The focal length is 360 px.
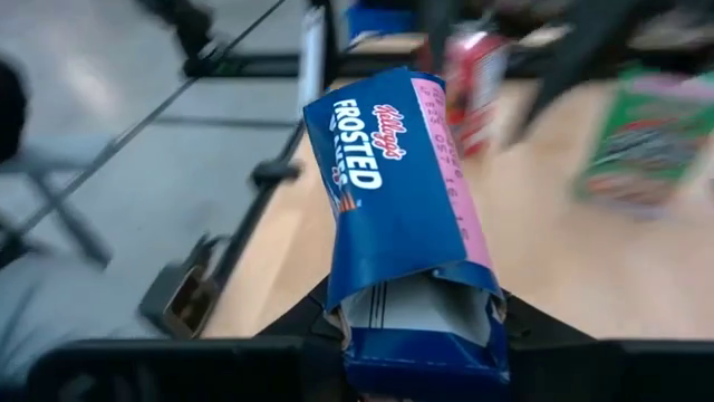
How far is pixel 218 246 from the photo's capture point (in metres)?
0.35

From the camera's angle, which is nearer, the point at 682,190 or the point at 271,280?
the point at 271,280

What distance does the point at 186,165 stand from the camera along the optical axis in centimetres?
185.8

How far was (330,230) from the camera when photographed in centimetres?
36.3

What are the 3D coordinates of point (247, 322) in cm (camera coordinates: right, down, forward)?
(-9.4, 9.9, 30.1)

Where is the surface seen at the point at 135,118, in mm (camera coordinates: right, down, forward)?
(-1392, -530, 2229)

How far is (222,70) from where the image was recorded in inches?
25.02

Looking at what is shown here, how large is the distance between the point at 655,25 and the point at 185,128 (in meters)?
2.31

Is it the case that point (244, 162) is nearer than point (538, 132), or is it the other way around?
point (538, 132)

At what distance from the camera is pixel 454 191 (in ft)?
0.25

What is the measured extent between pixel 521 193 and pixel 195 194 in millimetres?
1613

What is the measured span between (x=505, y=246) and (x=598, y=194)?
0.354ft

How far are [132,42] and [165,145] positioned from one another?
6.056 feet

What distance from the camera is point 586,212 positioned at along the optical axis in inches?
13.64

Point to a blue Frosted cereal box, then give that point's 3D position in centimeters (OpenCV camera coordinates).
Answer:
[397, 191], at (0.8, -0.3, 7.5)

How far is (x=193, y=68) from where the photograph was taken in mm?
630

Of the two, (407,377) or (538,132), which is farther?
(538,132)

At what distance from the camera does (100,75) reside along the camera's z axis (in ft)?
9.09
